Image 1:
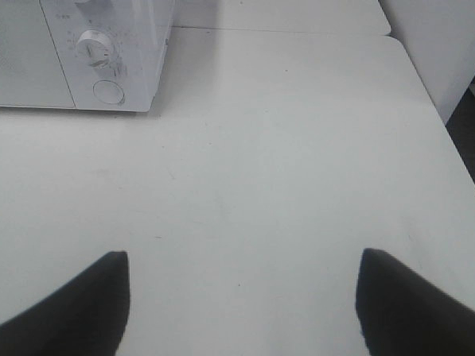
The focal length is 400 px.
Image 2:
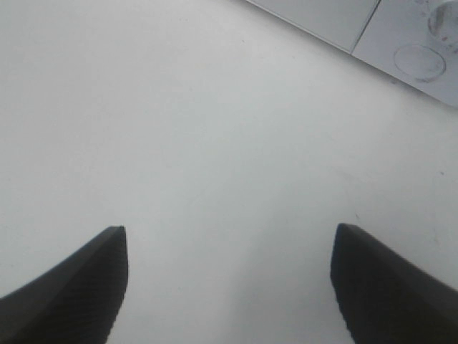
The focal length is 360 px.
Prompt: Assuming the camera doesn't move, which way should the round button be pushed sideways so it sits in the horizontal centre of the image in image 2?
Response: Left.

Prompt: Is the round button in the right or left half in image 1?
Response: Left.

